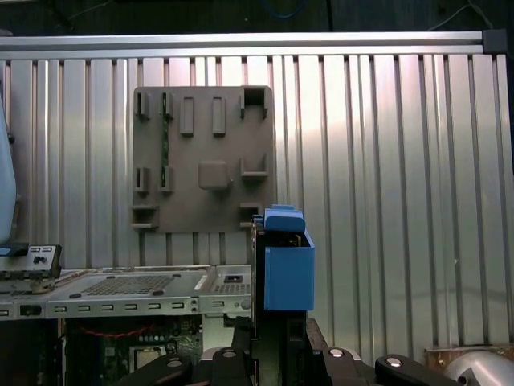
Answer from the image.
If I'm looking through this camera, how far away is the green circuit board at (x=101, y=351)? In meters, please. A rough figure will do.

approximately 0.44 meters

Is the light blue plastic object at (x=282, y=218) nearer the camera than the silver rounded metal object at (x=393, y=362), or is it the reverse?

the silver rounded metal object

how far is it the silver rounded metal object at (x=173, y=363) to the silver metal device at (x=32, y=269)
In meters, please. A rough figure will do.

approximately 0.31 meters

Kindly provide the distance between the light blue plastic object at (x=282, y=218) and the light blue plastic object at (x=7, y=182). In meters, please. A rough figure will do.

approximately 0.46 meters

